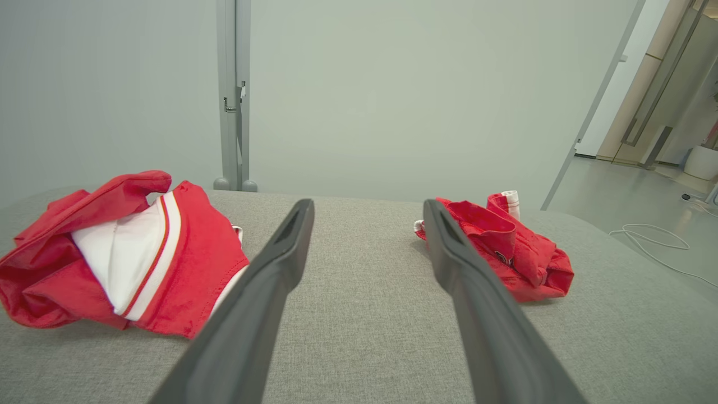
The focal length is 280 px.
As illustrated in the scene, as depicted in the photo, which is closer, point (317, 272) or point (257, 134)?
point (317, 272)

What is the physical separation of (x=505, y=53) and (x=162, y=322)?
2.619 feet

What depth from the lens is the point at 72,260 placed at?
7.48 inches

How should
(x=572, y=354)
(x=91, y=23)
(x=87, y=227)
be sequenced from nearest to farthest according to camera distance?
(x=87, y=227) → (x=572, y=354) → (x=91, y=23)

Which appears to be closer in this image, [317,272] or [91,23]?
[317,272]

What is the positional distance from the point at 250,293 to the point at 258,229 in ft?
0.929

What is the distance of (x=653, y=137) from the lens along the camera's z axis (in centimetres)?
284.1

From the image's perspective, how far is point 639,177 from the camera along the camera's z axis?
269.2cm

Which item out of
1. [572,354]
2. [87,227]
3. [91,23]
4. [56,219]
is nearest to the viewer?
[56,219]

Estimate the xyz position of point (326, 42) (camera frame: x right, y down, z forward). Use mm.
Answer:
(-67, -330, 598)

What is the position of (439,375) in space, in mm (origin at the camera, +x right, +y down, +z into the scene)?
(64, 142, 212)

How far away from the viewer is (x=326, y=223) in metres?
0.372

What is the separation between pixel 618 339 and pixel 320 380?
31.0 centimetres

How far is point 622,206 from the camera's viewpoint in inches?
74.91

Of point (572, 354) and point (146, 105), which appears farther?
point (146, 105)

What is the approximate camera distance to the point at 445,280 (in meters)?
0.081

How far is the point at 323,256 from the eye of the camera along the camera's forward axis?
12.00 inches

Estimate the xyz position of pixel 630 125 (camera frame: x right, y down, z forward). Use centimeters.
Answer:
(286.3, -71.4, 275.5)

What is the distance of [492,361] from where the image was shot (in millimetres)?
55

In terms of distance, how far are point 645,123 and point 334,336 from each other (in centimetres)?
404.7

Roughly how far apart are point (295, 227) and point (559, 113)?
89.0 centimetres

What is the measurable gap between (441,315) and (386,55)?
562mm

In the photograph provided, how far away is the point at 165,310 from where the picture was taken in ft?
0.666
